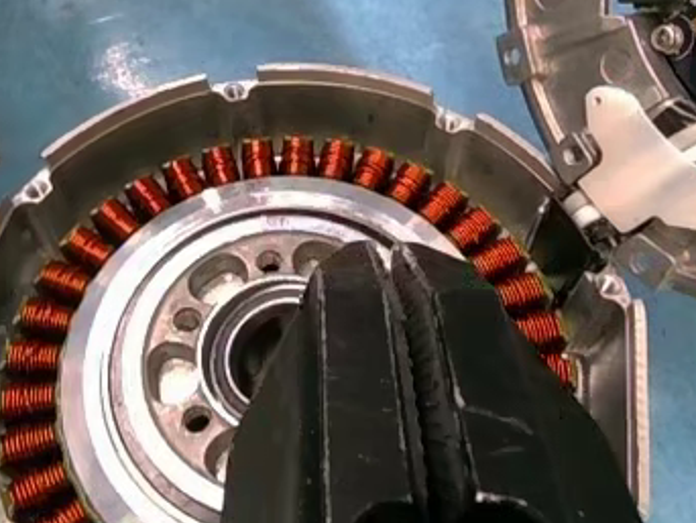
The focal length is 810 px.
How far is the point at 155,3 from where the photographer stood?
0.183 metres

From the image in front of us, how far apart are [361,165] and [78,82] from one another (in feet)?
0.258

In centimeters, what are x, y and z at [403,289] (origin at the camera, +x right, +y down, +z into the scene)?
(0.6, 0.3, 8.8)

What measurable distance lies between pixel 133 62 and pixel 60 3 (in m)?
0.027

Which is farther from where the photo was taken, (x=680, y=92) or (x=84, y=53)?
(x=84, y=53)

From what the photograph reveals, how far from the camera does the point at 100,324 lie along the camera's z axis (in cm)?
11.4

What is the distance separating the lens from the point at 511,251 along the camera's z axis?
0.122 m

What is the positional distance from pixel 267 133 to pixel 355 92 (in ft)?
0.053

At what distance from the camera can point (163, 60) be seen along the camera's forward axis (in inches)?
6.90

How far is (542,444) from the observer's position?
0.216ft

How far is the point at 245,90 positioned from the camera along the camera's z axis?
0.419 ft

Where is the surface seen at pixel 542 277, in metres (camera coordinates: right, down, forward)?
(0.029, 0.002, 0.123)

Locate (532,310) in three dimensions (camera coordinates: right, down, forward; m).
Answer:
(0.026, 0.007, 0.119)

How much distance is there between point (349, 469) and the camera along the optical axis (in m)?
0.062

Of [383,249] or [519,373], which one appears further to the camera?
[383,249]

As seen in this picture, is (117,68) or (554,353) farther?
(117,68)

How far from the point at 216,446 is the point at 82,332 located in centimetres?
2.5

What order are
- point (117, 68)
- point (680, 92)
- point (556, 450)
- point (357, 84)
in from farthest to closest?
point (117, 68), point (357, 84), point (680, 92), point (556, 450)

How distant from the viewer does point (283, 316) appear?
117 mm

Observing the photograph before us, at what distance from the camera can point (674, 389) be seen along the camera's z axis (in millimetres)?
142

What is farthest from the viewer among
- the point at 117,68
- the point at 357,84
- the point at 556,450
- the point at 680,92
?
the point at 117,68

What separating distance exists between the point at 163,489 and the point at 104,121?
0.177 ft
